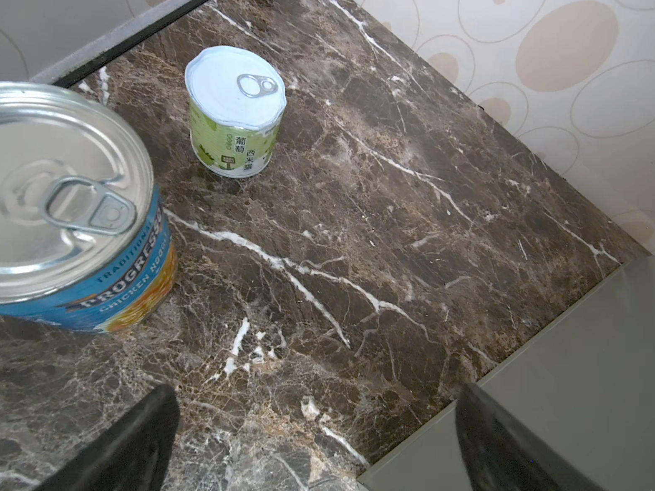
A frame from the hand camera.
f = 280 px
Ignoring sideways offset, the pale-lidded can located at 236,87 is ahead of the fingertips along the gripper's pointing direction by 7in.
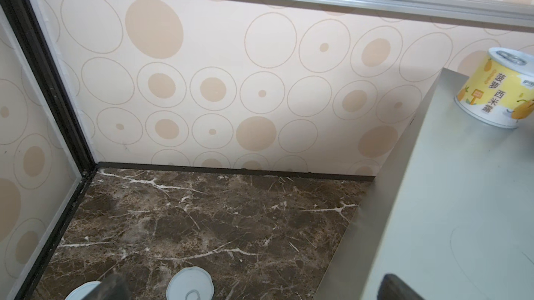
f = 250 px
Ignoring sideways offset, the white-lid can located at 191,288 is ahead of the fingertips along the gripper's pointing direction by 8in.
